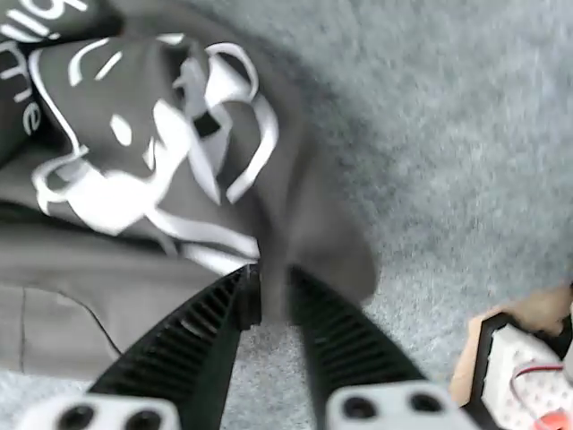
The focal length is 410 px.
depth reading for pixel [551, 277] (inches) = 8.6
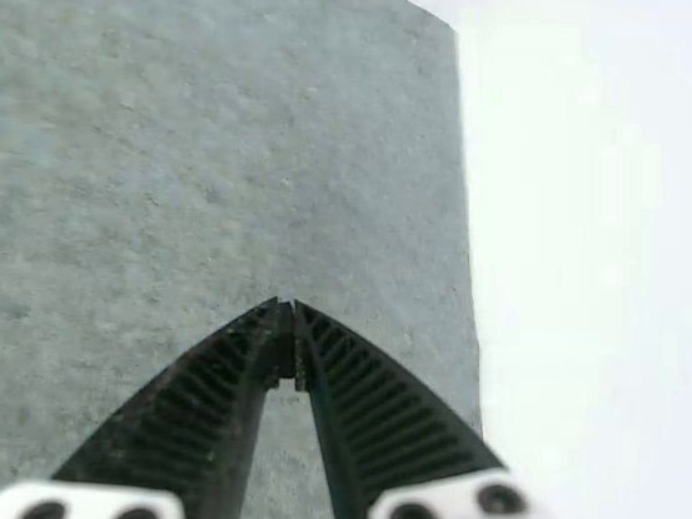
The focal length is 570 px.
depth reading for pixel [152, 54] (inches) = 11.5
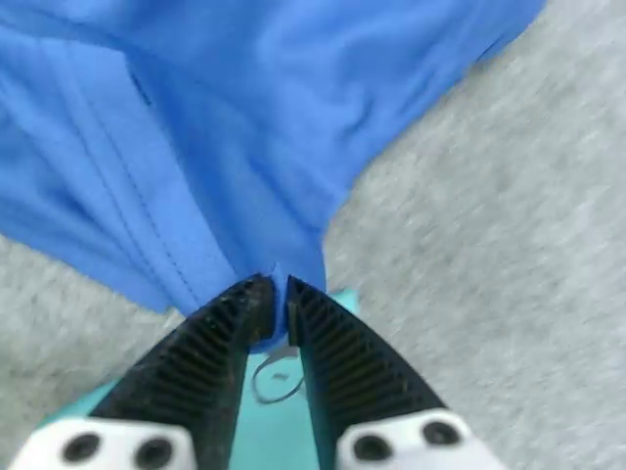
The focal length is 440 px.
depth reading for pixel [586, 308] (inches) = 10.1
